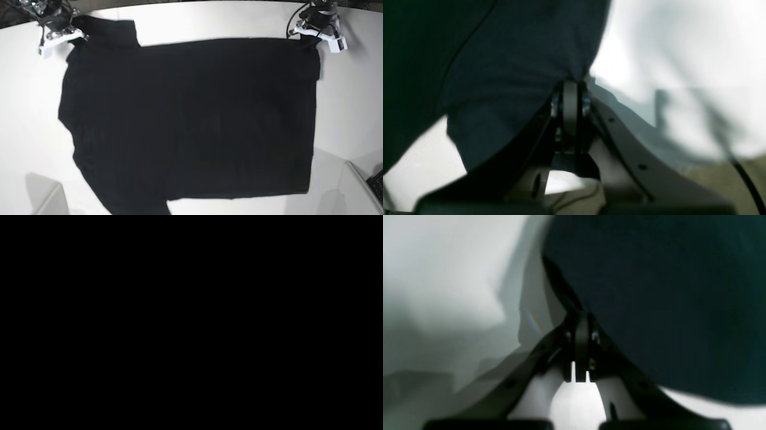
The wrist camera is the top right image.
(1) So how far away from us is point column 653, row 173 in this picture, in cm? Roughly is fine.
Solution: Approximately 5 centimetres.
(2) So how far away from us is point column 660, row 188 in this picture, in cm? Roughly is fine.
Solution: Approximately 5 centimetres.
